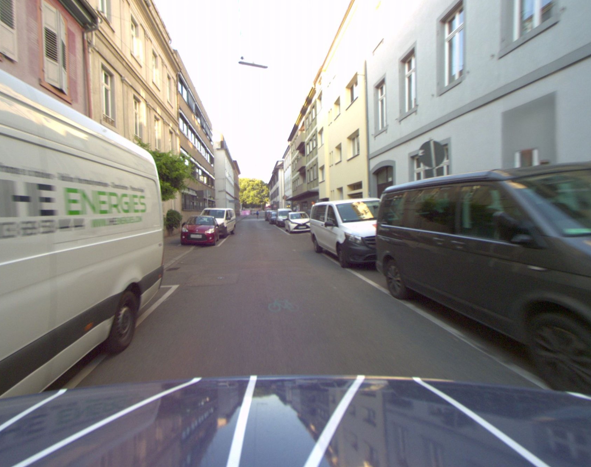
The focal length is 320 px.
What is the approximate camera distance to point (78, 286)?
251 centimetres

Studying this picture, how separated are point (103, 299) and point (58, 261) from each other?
815mm

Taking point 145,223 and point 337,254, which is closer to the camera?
point 145,223

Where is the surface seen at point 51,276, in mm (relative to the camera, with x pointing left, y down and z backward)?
(1819, 325, -2168)

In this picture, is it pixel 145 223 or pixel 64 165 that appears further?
pixel 145 223

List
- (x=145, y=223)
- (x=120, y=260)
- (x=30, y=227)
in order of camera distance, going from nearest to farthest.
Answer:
1. (x=30, y=227)
2. (x=120, y=260)
3. (x=145, y=223)

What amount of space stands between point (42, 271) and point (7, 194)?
2.00 ft

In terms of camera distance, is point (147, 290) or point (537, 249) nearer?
point (537, 249)

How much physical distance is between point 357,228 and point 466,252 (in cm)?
505

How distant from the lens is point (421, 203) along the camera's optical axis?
4792 millimetres

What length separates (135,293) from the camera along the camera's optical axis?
3737 mm

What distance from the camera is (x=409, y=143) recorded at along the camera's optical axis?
12601 mm

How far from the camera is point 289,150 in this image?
173 ft

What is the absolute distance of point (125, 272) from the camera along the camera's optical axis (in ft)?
11.3

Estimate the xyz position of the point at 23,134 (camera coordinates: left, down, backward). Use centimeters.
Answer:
(189, -68, -195)

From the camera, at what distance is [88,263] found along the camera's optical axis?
2.68 meters

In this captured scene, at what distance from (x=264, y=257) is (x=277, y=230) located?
44.8 feet

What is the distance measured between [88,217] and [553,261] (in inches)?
156

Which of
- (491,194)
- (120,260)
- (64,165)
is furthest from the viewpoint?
(491,194)

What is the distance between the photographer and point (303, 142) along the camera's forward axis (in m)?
36.2

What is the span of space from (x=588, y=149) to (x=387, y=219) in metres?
3.80

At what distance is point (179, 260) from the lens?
11.4 m

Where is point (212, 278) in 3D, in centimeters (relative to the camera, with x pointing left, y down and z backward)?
(224, 119, -833)
